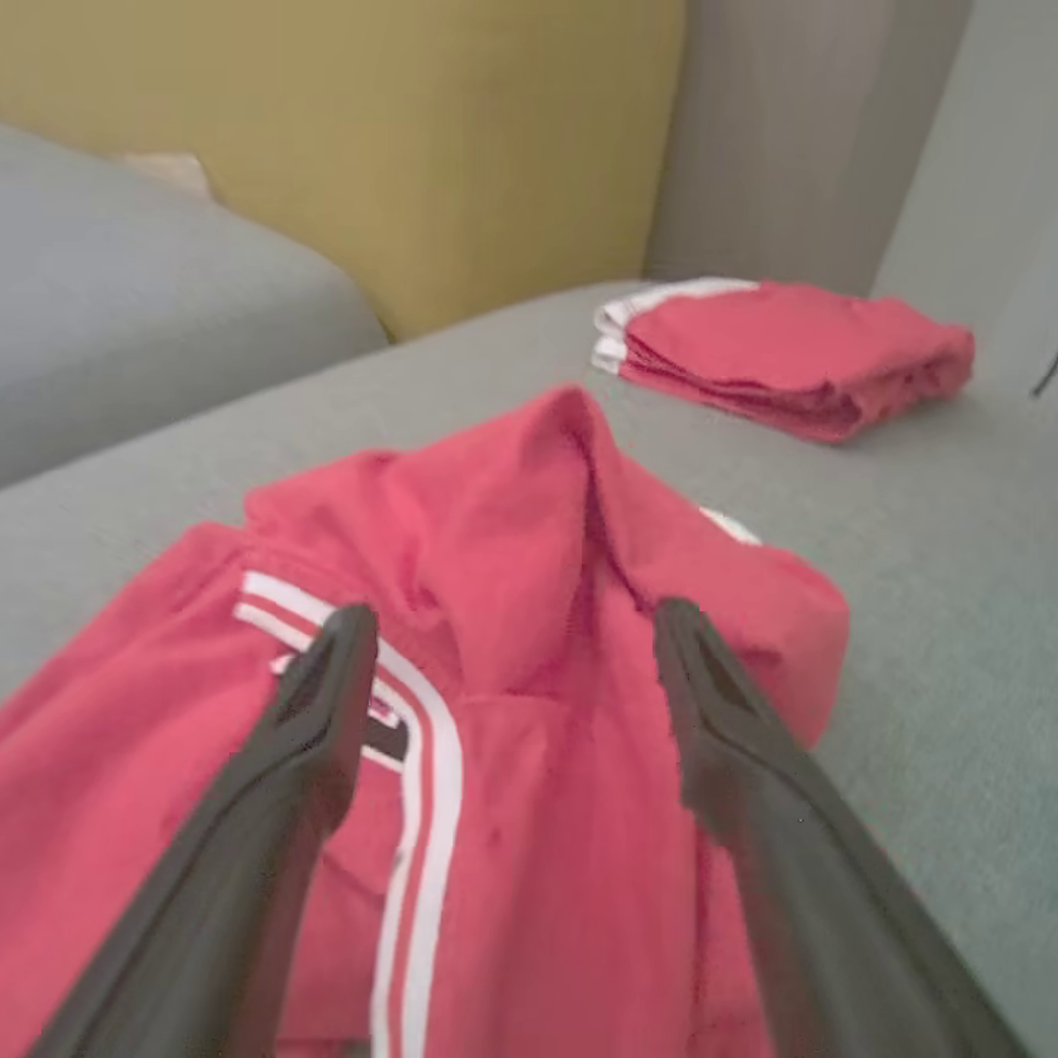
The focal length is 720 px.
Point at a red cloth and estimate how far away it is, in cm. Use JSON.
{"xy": [801, 357], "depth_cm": 37.5}
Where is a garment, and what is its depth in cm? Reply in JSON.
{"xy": [520, 916], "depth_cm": 11.9}
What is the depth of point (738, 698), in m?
0.086
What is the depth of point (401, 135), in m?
0.592
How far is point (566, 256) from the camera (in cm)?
69.7
